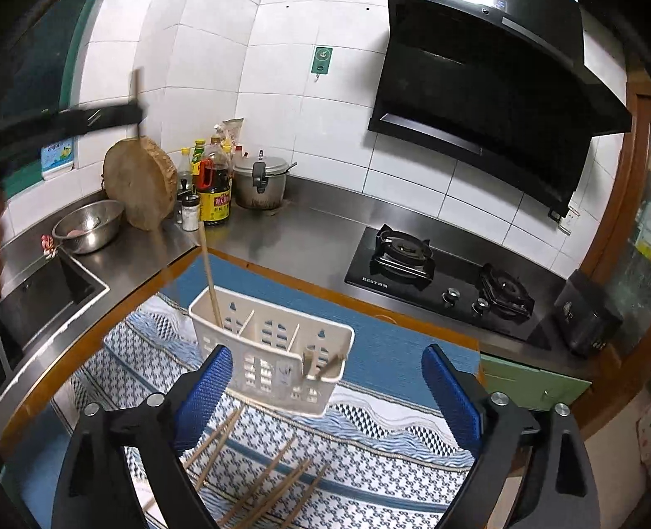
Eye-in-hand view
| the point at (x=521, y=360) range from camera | 56 cm. |
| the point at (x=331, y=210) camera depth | 107 cm. |
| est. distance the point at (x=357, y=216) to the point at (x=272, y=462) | 95 cm. |
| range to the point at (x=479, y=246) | 94 cm. |
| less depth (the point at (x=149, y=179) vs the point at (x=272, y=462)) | The point at (x=272, y=462). |
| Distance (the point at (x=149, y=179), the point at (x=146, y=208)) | 10 cm. |
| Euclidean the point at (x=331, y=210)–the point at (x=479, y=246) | 66 cm. |
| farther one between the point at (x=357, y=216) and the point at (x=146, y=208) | The point at (x=357, y=216). |
